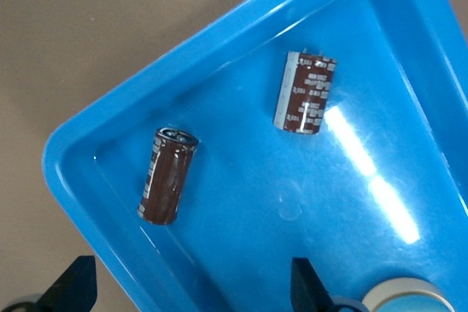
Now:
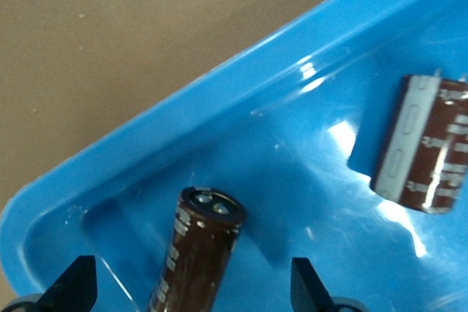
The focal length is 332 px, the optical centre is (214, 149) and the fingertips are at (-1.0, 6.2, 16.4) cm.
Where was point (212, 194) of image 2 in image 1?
[177, 132]
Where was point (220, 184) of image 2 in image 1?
[183, 126]
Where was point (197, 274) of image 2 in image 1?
[167, 178]
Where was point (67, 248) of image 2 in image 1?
[84, 169]
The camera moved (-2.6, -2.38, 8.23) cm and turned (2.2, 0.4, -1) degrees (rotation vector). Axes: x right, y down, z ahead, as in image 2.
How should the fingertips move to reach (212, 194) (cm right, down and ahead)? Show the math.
Same point in image 1: (177, 132)
Lens distortion: small
Corrected for the turn = (177, 132) rotated by (-2.2, -0.4, 1) degrees = (175, 144)
Parallax in y = 144 - 194 = -50 px
Pixels from centre = 144 - 149 = -5 px
Depth = (focal length * move down - pixels from centre * move ahead) / parallax = (332 * (-2.38) - (-5) * 8.23) / (-50) = (-790.16 - (-41.15)) / (-50) = -749.01 / (-50) = 15.0 cm
Right of the camera = (x - centre x) * depth / focal length = (212 - 214) * 15.0 / 332 = -0.1 cm
Down from the camera = (y - centre y) * depth / focal length = (194 - 149) * 15.0 / 332 = 2.0 cm
Offset = (right, down, depth) - fingertips = (-0.1, 2.0, 15.0) - (-1.0, 6.2, 16.4) = (0.9, -4.2, -1.4) cm
If I closed now, would that point be between the fingertips? no
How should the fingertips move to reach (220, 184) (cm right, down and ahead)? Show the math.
Same point in image 1: (183, 126)
Lens distortion: small
Corrected for the turn = (183, 126) rotated by (-2.2, -0.4, 1) degrees = (181, 138)
Parallax in y = 138 - 184 = -46 px
Pixels from centre = 138 - 149 = -11 px
Depth = (focal length * move down - pixels from centre * move ahead) / parallax = (332 * (-2.38) - (-11) * 8.23) / (-46) = (-790.16 - (-90.53)) / (-46) = -699.63 / (-46) = 15.2 cm
Right of the camera = (x - centre x) * depth / focal length = (220 - 214) * 15.2 / 332 = 0.3 cm
Down from the camera = (y - centre y) * depth / focal length = (184 - 149) * 15.2 / 332 = 1.6 cm
Offset = (right, down, depth) - fingertips = (0.3, 1.6, 15.2) - (-1.0, 6.2, 16.4) = (1.3, -4.6, -1.2) cm
If I closed now, would that point be between the fingertips? no
